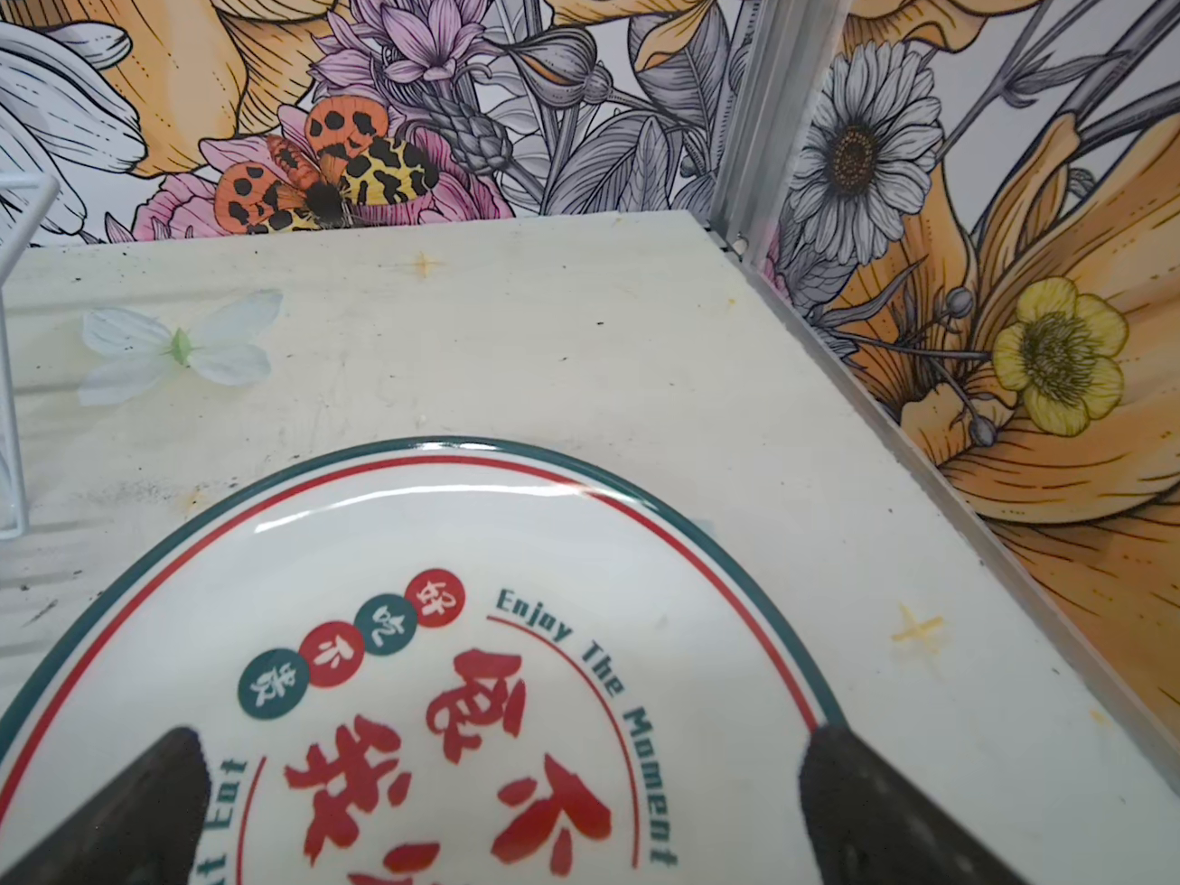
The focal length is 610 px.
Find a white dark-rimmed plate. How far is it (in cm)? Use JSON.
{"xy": [501, 700], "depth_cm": 16.5}
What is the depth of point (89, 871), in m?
0.066
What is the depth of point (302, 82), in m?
0.378
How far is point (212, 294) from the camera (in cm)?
35.2
